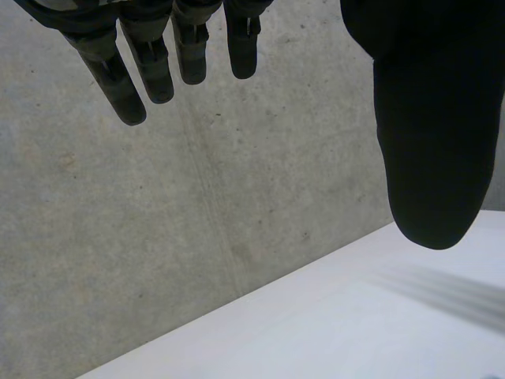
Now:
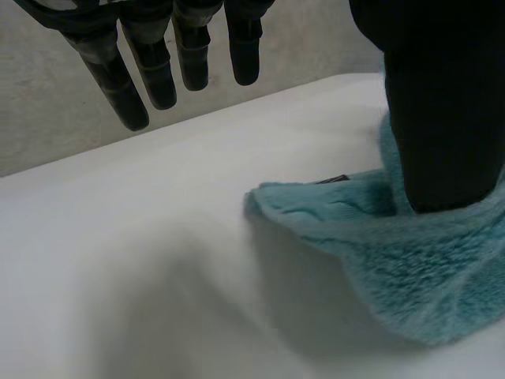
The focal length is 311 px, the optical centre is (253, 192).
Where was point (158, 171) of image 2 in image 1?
[270, 354]
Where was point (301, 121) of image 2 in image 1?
[398, 285]
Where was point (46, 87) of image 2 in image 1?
[174, 268]
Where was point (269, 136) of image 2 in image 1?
[368, 306]
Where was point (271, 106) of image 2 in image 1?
[361, 259]
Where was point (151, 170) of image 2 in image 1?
[263, 352]
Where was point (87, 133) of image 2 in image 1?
[202, 301]
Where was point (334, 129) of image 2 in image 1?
[436, 298]
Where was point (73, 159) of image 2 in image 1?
[191, 327]
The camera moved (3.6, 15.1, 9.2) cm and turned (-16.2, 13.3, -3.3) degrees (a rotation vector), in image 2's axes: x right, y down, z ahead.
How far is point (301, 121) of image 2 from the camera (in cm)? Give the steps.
In image 1: (398, 285)
Lens distortion: small
With the camera's turn undone = (398, 285) rotated by (16.2, -13.3, 3.3) degrees = (310, 196)
Disparity in y = 196 - 121 = 75 px
Pixels from centre = 196 - 192 = 4 px
Depth = (focal length * move down - pixels from centre * move ahead) / disparity = (311 * 15.1 - 4 * 9.2) / 75 = (4696.1 - 36.8) / 75 = 4659.3 / 75 = 62.1 cm
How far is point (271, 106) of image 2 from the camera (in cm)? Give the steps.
In image 1: (361, 259)
Lens distortion: small
With the camera's turn undone = (361, 259) rotated by (16.2, -13.3, 3.3) degrees = (282, 172)
Disparity in y = 172 - 106 = 66 px
Pixels from centre = 172 - 192 = -20 px
Depth = (focal length * move down - pixels from centre * move ahead) / disparity = (311 * 15.1 - (-20) * 9.2) / 66 = (4696.1 - (-184)) / 66 = 4880.1 / 66 = 73.9 cm
